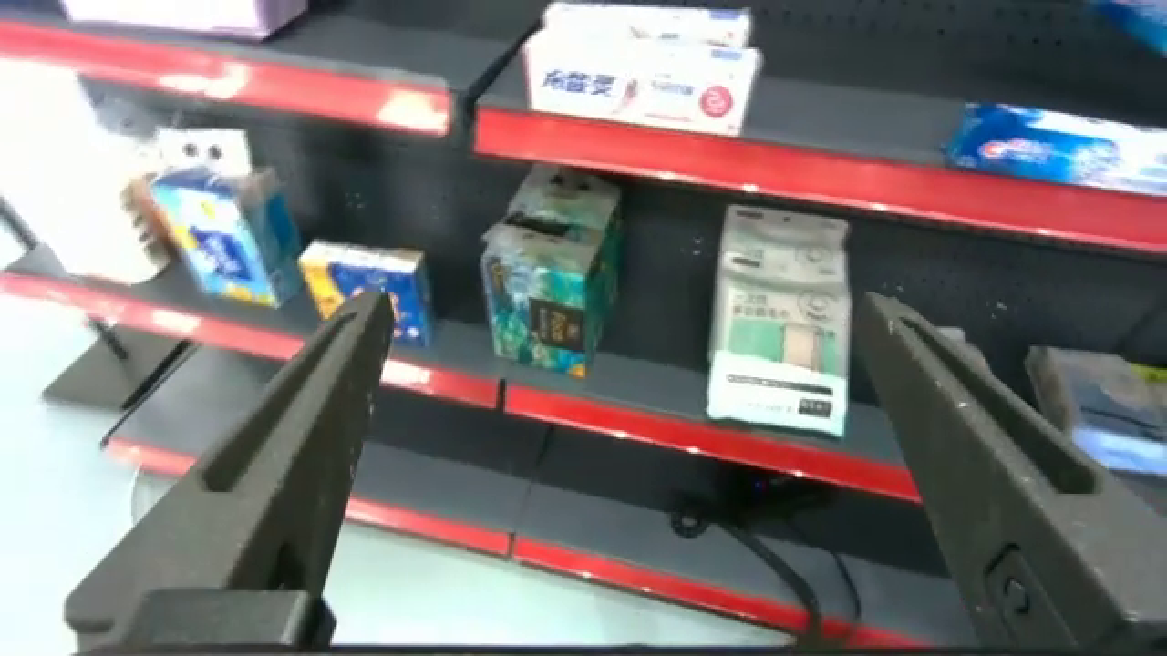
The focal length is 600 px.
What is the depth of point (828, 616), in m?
0.968
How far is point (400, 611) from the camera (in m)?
1.029
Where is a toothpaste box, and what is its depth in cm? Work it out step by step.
Location: (1040, 144)
Edges: (1055, 182), (1065, 113)
Size in the image = √((1065 - 1055)² + (182 - 113)²) = 70 px
True size ≈ 5.0 cm
Depth = focal length × true size / size in the image = 600 × 5.0 / 70 = 42.9 cm
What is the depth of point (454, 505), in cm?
105.5
